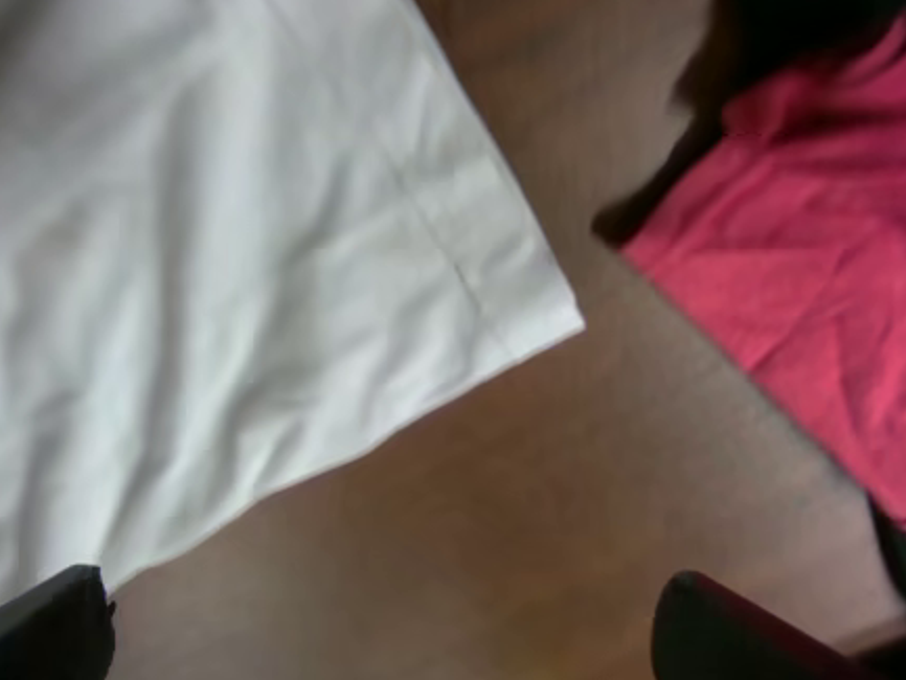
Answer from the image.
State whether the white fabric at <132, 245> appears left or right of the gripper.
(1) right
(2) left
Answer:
2
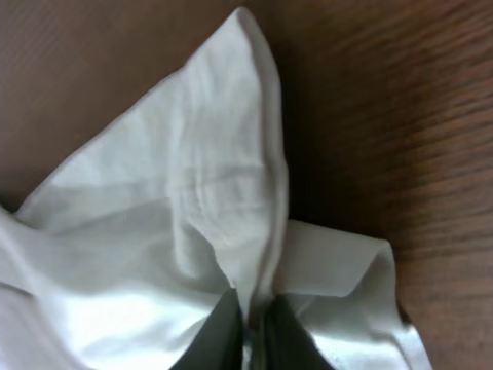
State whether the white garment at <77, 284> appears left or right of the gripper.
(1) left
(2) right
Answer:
1
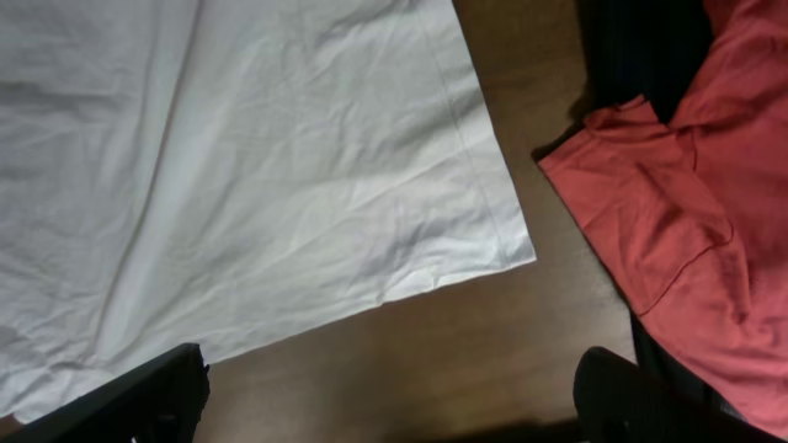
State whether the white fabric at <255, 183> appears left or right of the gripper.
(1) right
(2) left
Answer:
2
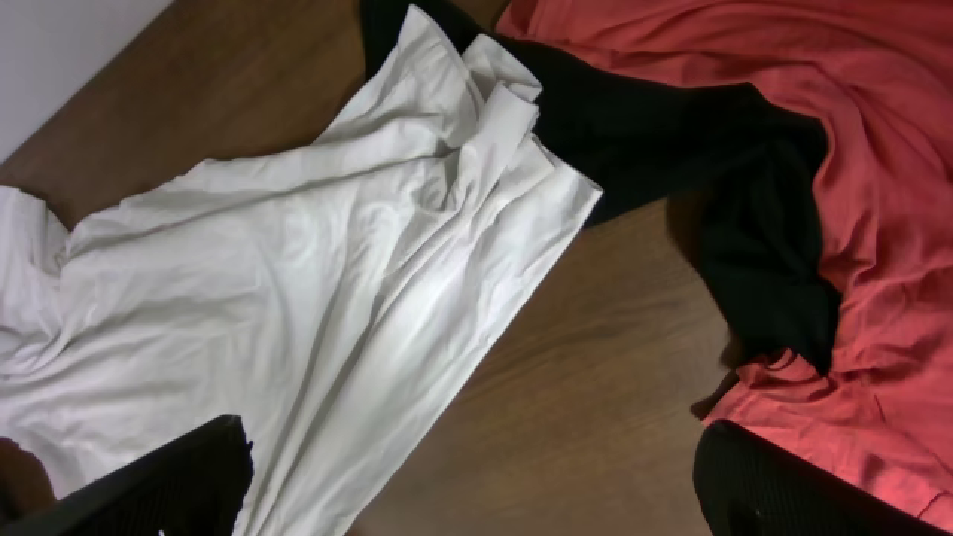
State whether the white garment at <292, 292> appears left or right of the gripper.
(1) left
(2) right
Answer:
1
